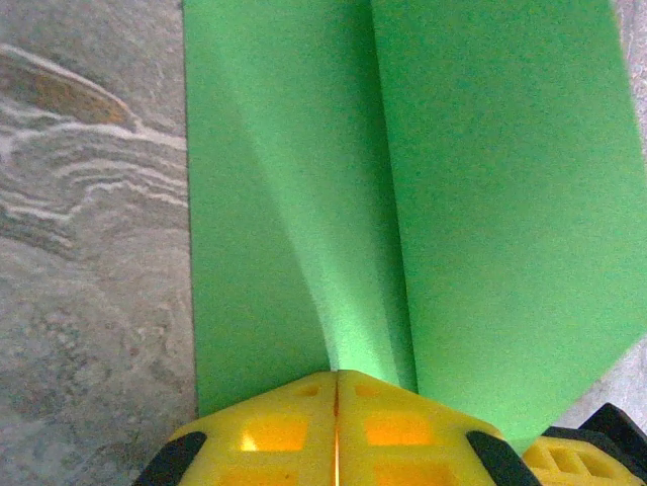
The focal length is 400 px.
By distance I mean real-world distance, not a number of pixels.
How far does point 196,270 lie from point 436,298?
5.5cm

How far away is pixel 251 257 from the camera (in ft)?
0.219

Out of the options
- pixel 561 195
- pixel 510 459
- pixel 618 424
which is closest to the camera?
pixel 510 459

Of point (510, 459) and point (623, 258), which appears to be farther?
point (623, 258)

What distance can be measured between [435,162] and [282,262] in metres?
0.038

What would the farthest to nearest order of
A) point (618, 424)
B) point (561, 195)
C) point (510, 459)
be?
point (618, 424) → point (561, 195) → point (510, 459)

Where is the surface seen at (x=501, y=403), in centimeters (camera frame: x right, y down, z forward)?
(4.5, 4.2, 10.2)

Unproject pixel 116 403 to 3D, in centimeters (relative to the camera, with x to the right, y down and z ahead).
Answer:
(-3.4, 2.5, 6.3)

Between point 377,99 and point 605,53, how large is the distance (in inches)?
1.52

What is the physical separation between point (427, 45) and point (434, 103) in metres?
0.011

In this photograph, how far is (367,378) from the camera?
0.084 meters

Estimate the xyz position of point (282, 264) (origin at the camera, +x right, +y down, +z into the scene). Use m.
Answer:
(-0.008, 0.004, 0.071)

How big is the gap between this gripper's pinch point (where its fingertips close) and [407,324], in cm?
2.5

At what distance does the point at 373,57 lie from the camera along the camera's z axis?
2.91 inches

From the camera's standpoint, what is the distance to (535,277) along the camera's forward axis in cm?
8.4

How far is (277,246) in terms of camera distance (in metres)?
0.069

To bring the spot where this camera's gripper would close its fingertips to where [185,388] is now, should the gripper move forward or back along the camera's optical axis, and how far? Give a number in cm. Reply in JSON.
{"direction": "back", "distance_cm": 2.3}

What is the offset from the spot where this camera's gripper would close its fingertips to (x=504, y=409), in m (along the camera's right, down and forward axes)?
(0.045, 0.009, 0.011)

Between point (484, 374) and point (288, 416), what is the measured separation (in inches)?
2.09

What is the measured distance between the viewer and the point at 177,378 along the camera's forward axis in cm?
6.8

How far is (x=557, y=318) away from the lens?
8.8 centimetres

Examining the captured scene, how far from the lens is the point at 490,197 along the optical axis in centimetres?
8.0

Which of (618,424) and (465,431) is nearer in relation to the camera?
(465,431)

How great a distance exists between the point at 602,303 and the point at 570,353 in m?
0.015

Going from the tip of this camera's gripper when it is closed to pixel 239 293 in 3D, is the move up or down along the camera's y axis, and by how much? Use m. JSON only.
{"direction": "up", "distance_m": 0.027}

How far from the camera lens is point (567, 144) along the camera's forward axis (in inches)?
2.86
